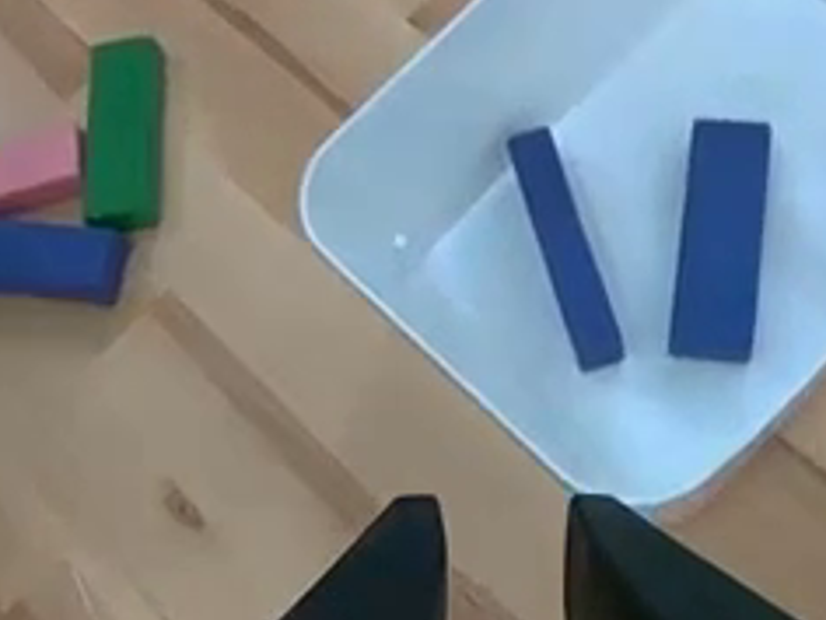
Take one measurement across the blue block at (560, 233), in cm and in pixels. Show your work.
Real size ≈ 7.7 cm
Endpoints: (528, 135), (605, 364)
Size in pixels = √((605 − 528)² + (364 − 135)²) = 242 px
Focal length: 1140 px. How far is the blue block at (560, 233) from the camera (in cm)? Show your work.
Depth = focal length × real size / size in pixels = 1140 × 7.7 / 242 = 36.3 cm
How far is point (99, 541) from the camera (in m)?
0.383
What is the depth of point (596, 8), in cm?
36.1
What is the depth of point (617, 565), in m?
0.088
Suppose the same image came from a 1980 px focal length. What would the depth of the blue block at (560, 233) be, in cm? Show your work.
Depth = focal length × real size / size in pixels = 1980 × 7.7 / 242 = 63.0 cm
